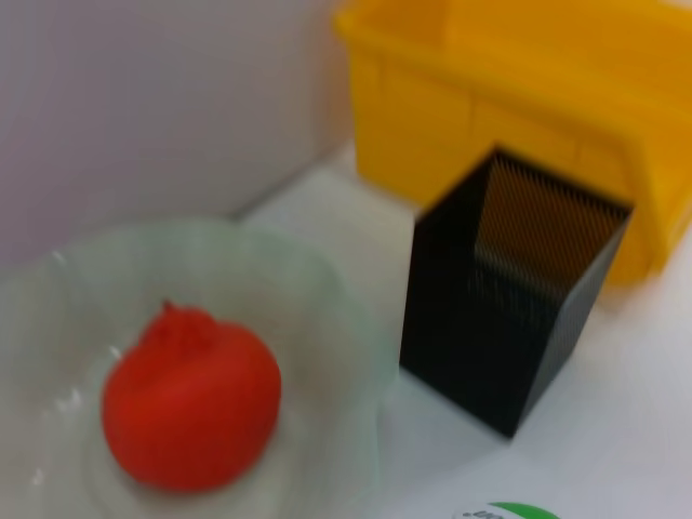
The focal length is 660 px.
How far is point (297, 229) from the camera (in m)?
0.47
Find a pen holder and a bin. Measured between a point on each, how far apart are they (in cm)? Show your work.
Pen holder: at (506, 291), depth: about 28.5 cm
Bin: at (541, 76), depth: about 47.7 cm
Offset across the image: about 16.4 cm
Depth offset = 47.7 - 28.5 = 19.2 cm
Total distance = sqrt(offset across the image^2 + depth offset^2) = sqrt(16.4^2 + 19.2^2) = 25.3 cm
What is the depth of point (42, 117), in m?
0.31
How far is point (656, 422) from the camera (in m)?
0.36
